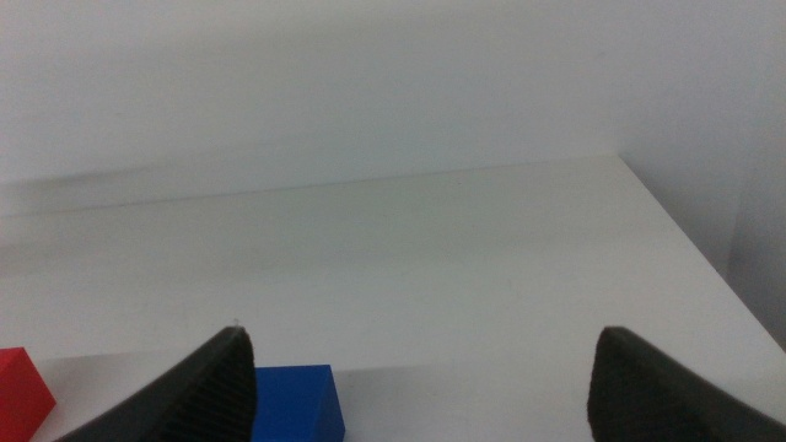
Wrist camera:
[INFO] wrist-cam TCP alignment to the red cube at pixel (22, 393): Left 240 millimeters; down 151 millimeters
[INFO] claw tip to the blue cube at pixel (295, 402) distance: 182 millimeters
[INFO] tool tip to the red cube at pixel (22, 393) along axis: 189 millimeters
